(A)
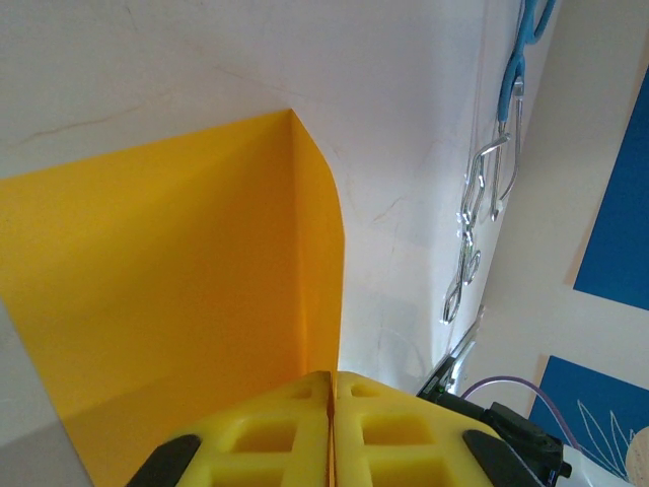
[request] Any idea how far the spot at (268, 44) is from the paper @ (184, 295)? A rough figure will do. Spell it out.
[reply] three inches
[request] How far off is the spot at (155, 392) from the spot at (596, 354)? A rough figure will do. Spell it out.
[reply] twenty-nine inches
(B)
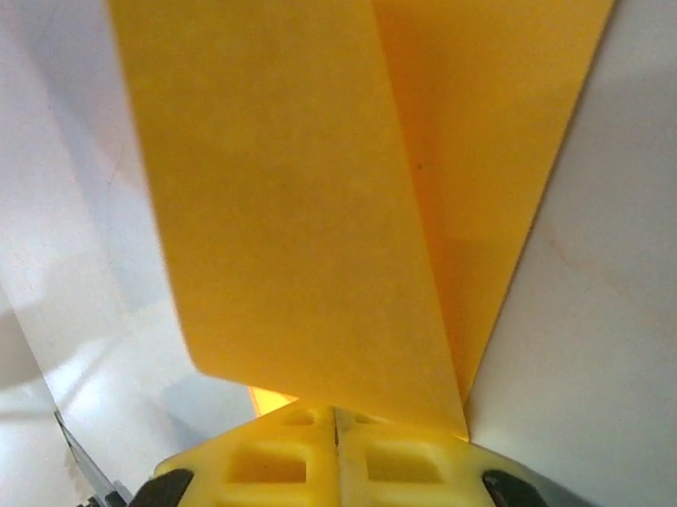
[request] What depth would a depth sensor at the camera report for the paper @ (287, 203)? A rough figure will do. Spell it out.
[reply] three inches
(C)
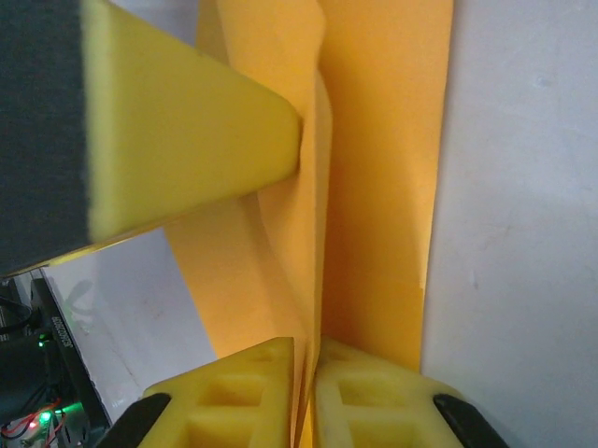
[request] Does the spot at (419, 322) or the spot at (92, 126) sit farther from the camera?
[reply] the spot at (419, 322)
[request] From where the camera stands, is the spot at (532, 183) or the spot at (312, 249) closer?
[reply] the spot at (532, 183)
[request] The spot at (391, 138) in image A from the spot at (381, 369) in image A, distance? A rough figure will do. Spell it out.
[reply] seven inches
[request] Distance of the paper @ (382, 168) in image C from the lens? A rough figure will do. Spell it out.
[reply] three inches
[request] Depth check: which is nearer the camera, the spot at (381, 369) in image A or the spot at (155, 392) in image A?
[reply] the spot at (155, 392) in image A
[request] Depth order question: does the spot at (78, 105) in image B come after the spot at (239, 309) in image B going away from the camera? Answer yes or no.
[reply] yes
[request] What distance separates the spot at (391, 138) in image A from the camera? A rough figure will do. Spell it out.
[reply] eight inches
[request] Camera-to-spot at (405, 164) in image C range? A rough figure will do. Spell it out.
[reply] three inches
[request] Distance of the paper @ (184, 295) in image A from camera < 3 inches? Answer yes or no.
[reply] no
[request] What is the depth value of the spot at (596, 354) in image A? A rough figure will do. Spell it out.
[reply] twenty-six inches
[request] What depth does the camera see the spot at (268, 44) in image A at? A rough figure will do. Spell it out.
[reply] five inches
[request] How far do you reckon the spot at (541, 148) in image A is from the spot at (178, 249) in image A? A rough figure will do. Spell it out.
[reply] twenty-six inches
